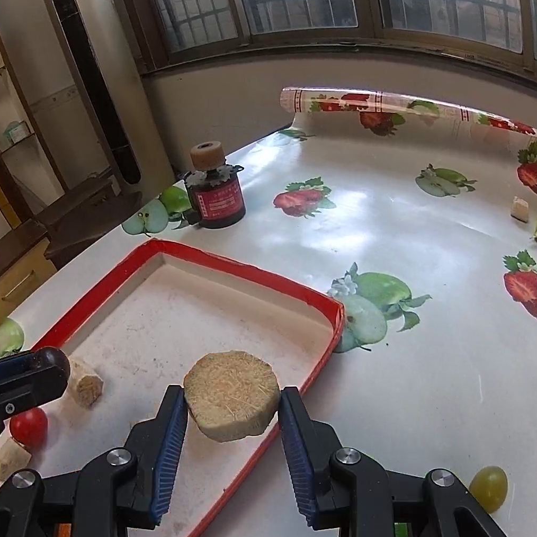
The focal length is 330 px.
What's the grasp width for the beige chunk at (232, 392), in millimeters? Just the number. 33
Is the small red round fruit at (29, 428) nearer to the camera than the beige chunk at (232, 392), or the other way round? beige chunk
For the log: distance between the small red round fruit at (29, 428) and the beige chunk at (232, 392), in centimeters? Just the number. 19.0
